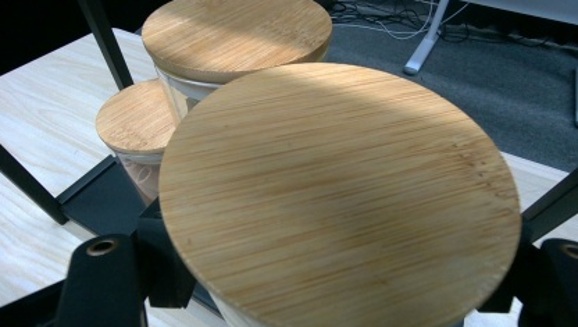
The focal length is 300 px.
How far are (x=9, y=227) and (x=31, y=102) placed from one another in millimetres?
174

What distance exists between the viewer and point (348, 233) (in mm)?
60

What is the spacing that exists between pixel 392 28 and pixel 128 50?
174.8cm

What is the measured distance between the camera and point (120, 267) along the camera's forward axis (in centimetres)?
6.5

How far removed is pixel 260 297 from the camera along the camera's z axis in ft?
0.171

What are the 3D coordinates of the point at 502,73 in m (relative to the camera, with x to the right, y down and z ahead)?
(1.086, -0.460, 1.525)

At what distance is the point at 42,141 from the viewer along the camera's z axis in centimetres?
30.4

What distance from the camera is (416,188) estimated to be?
0.221 feet

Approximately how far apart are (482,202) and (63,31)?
1.361m

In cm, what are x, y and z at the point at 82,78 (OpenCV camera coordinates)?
(-25.8, -10.6, 37.5)

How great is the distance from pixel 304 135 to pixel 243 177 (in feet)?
0.063

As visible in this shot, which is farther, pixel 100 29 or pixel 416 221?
pixel 100 29

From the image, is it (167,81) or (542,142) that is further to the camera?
(542,142)

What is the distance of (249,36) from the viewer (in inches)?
3.94

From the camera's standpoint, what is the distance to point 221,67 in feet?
0.283

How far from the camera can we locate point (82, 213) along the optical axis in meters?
0.232

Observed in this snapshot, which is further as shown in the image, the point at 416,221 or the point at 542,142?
the point at 542,142

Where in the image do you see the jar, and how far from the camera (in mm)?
(342, 198), 65 mm
